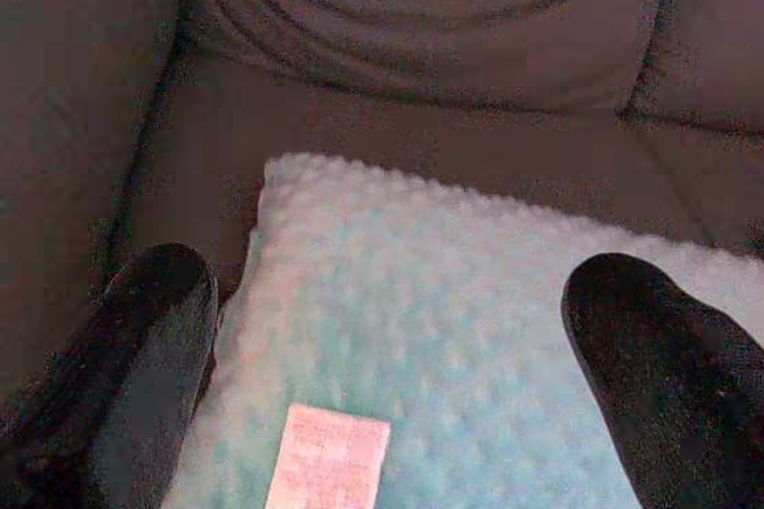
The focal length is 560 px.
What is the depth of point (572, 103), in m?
0.613
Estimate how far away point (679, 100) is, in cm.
65.4
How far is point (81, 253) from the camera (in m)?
0.312
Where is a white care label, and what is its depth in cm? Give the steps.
Location: (331, 456)
Opposite edges: (276, 467), (375, 489)
Span in the image = √((375 − 276)² + (489 − 467)²) = 101 px
True span ≈ 4.6 cm
Depth = focal length × true span ÷ span in the image = 560 × 4.6 ÷ 101 = 25.5 cm
